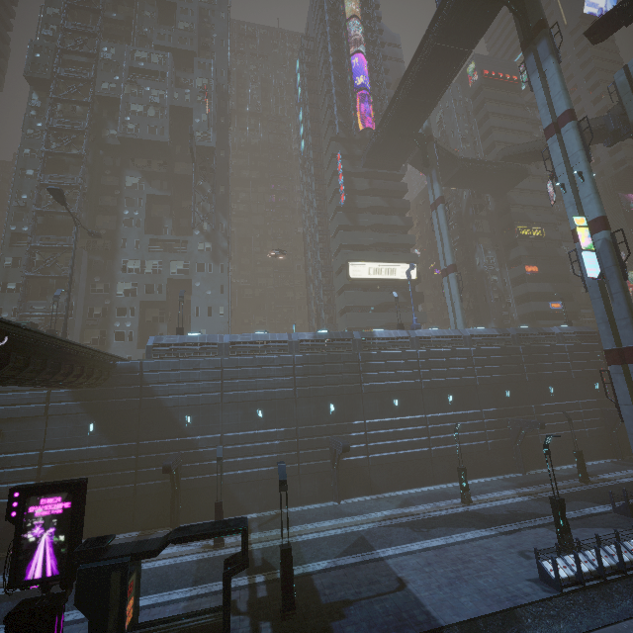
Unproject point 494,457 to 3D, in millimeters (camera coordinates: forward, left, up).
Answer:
(29812, -16723, -13276)

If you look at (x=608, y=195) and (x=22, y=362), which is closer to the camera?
(x=22, y=362)

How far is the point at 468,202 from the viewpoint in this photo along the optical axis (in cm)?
5156

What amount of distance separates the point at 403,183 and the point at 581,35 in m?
58.5

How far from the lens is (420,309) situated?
65438 millimetres

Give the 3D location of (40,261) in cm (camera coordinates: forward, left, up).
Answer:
(3650, 3188, 633)

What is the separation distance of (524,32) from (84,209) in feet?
160

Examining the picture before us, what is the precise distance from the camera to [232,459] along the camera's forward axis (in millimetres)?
24625

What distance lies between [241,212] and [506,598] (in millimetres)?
73317

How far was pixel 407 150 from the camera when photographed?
148 feet

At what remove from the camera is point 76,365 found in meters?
19.5

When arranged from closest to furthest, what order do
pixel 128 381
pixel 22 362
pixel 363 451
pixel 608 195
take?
pixel 22 362
pixel 128 381
pixel 363 451
pixel 608 195

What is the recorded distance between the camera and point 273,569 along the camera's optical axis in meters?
16.3

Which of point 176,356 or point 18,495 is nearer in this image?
point 18,495

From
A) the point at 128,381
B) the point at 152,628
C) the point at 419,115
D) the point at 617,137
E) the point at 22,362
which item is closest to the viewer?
the point at 152,628

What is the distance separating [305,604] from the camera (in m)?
13.4

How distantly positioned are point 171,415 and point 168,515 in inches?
273

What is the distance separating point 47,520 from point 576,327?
4762 cm

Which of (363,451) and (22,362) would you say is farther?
(363,451)

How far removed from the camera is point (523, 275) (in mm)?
49125

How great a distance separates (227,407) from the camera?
2555 cm

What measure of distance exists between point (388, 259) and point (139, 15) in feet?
178

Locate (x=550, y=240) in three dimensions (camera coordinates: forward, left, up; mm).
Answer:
(51719, -38223, 12364)
